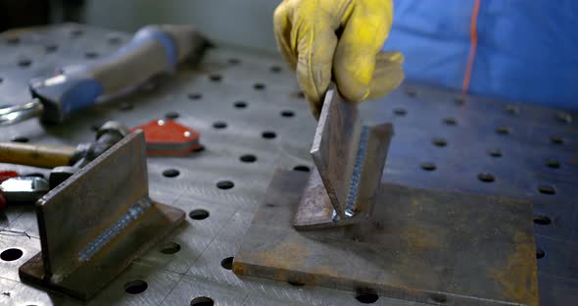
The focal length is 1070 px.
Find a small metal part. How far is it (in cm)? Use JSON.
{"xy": [99, 222], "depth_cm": 93.9}
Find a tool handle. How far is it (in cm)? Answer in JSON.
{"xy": [117, 71], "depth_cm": 123.5}
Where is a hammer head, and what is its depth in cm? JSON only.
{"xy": [89, 151], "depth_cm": 102.3}
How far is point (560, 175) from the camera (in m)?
1.11
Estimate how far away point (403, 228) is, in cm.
97.7
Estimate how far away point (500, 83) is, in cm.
132.6
